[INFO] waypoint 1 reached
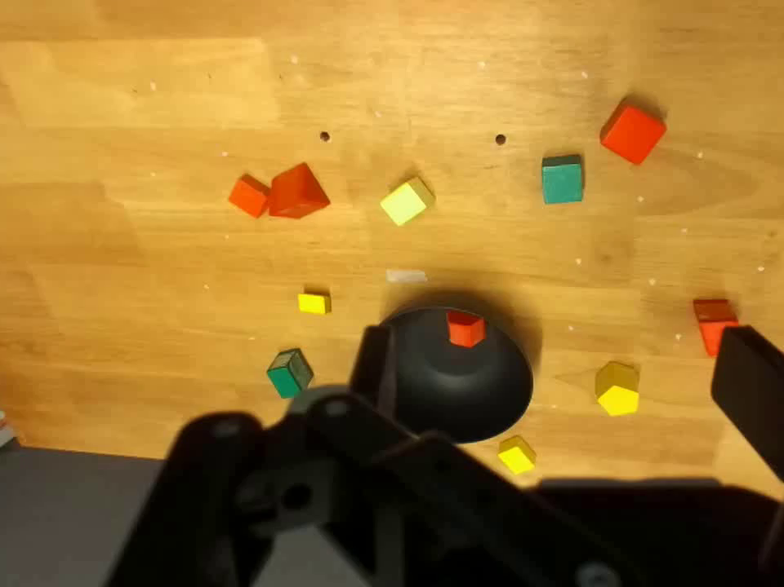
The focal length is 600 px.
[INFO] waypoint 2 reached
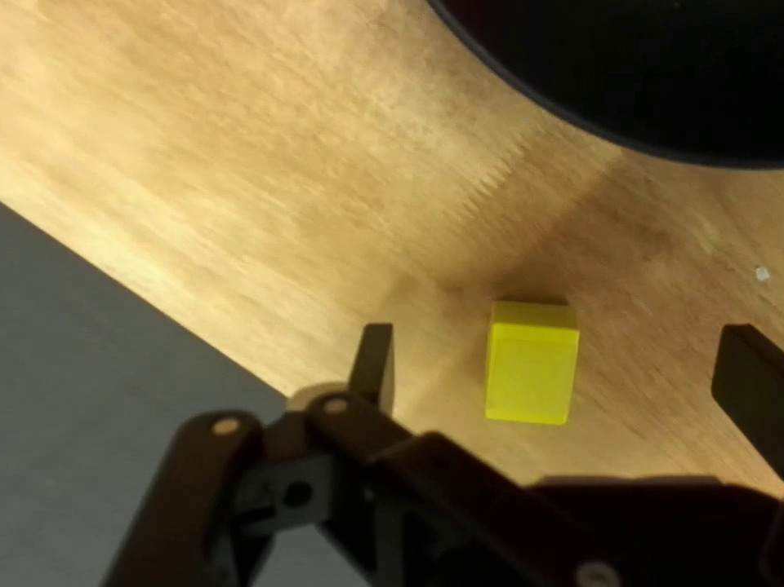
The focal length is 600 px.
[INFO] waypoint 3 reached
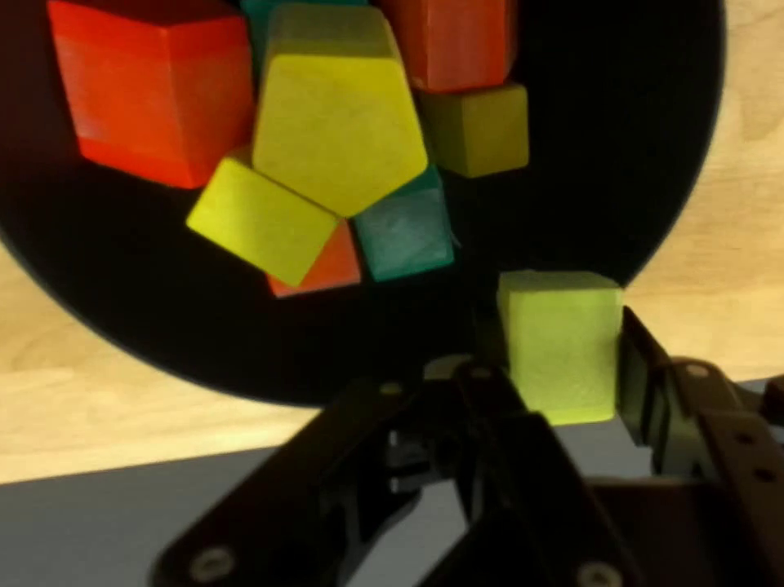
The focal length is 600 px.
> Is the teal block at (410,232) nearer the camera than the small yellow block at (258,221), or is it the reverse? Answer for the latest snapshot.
small yellow block
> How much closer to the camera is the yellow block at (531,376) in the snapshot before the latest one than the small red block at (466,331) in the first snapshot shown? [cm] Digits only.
38.3
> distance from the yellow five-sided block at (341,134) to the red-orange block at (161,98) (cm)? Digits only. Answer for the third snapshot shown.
4.7
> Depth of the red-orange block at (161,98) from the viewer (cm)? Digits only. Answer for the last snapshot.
13.8
